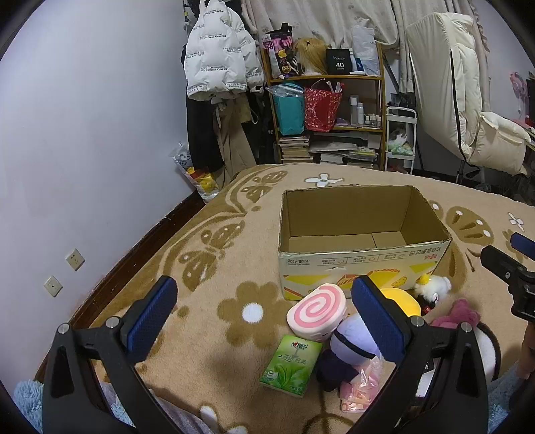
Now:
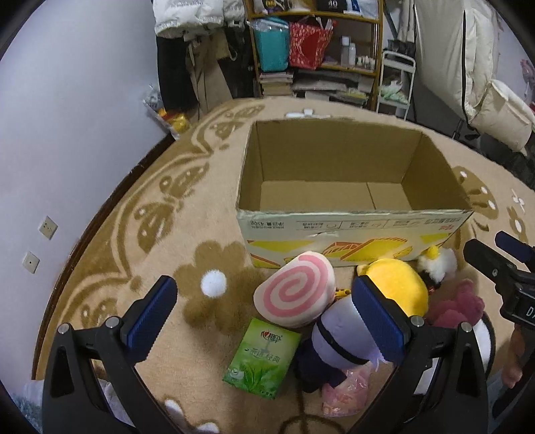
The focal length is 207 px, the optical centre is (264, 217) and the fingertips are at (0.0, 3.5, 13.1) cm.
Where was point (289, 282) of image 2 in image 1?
[312, 304]
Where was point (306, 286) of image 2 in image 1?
[325, 305]
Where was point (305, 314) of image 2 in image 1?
[325, 325]
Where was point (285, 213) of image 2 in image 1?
[310, 253]
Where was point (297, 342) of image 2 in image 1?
[319, 349]
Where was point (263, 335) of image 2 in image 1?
[293, 345]
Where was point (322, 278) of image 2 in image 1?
[336, 300]
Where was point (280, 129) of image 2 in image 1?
[303, 196]
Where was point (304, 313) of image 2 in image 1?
[324, 324]
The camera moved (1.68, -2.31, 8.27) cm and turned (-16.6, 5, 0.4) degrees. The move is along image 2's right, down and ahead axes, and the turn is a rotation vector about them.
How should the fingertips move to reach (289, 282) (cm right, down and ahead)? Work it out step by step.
In image 1: (312, 304)
Lens distortion: too large to triangulate
Depth ≈ 17.9 cm
Right of the camera ≈ 2.2 cm
Down from the camera ≈ 5.9 cm
Offset = (right, down, depth) - fingertips = (2.2, 5.9, 17.9) - (0.0, 3.5, 13.1) = (2.2, 2.4, 4.8) cm
Is that point where the fingertips would close? no
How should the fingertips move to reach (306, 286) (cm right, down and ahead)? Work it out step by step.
In image 1: (325, 305)
Lens distortion: too large to triangulate
Depth ≈ 17.1 cm
Right of the camera ≈ 3.7 cm
Down from the camera ≈ 6.0 cm
Offset = (right, down, depth) - fingertips = (3.7, 6.0, 17.1) - (0.0, 3.5, 13.1) = (3.7, 2.5, 4.0) cm
Is that point where the fingertips would close? no
